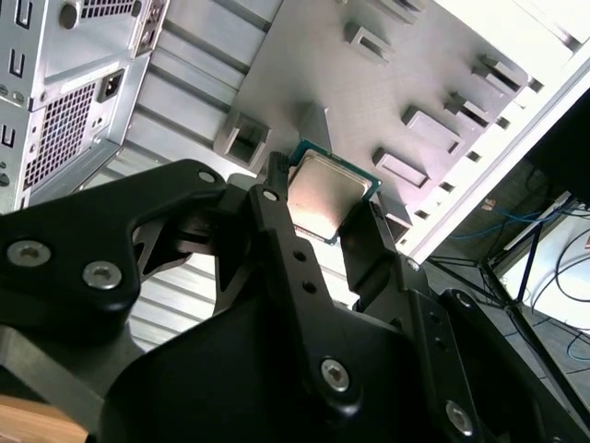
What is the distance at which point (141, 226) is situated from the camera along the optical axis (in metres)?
0.082

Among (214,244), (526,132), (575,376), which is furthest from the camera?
(575,376)

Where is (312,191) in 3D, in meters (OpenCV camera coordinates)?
(0.008, -0.012, 0.153)

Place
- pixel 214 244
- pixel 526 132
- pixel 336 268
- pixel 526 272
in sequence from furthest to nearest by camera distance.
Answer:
pixel 526 272 > pixel 336 268 > pixel 526 132 > pixel 214 244

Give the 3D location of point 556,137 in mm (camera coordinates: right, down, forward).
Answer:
(842, -261, 1158)

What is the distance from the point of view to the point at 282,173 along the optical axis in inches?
5.33

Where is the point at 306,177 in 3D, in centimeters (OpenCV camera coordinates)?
(0.5, -1.7, 14.8)

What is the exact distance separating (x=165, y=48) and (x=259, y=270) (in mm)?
292

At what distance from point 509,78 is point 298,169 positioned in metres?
0.257

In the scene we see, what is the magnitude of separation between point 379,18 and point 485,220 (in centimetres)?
132.4

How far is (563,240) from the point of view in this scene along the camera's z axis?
1293 mm

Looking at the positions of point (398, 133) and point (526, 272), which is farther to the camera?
point (526, 272)

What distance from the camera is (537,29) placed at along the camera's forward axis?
30.2cm

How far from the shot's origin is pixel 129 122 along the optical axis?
0.342 meters

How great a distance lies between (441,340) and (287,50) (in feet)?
0.932

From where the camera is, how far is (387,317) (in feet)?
0.340

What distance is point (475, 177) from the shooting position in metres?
0.379

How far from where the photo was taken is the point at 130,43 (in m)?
0.254

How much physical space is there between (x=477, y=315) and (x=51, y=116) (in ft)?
0.823

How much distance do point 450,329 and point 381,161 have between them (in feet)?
0.897

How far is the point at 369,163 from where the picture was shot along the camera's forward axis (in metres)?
0.364

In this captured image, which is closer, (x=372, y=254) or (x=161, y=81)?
(x=372, y=254)

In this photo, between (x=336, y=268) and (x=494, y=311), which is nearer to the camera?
(x=336, y=268)
